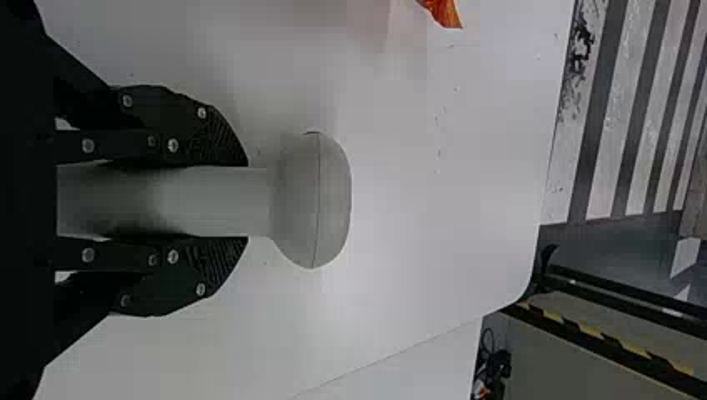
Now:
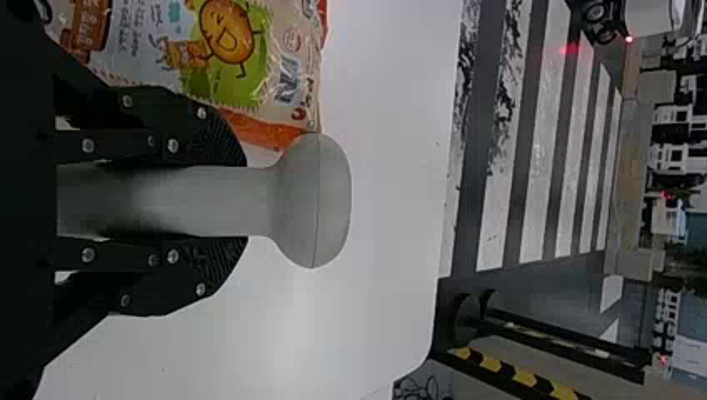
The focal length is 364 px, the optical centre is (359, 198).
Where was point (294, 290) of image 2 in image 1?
[401, 191]
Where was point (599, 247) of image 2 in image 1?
[676, 207]
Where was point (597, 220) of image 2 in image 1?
[677, 177]
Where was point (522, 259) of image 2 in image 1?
[589, 214]
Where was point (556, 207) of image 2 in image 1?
[631, 160]
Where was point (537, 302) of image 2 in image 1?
[602, 261]
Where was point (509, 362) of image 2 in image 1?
[572, 319]
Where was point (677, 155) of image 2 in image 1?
out of view
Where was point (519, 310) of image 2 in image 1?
[584, 268]
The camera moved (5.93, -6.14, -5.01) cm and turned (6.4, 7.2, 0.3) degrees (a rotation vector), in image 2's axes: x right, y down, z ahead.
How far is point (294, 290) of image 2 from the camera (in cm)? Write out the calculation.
Same point in image 1: (401, 191)
Lens distortion: small
Corrected for the turn = (401, 191) rotated by (-6.4, -7.2, -0.3) degrees = (355, 232)
Parallax in x = 355 - 294 = 61 px
Pixels from centre = 355 - 359 = -4 px
Depth = (focal length * move right - pixels from centre * move ahead) / parallax = (364 * 5.93 - (-4) * (-5.01)) / 61 = (2158.52 - 20.04) / 61 = 2138.48 / 61 = 35.1 cm
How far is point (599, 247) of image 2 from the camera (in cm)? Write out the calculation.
Same point in image 1: (676, 207)
Lens distortion: small
Corrected for the turn = (676, 207) rotated by (-6.4, -7.2, -0.3) degrees = (605, 244)
Parallax in x = 605 - 599 = 6 px, too small to triangulate
Depth by eye ≈ 506.5 cm
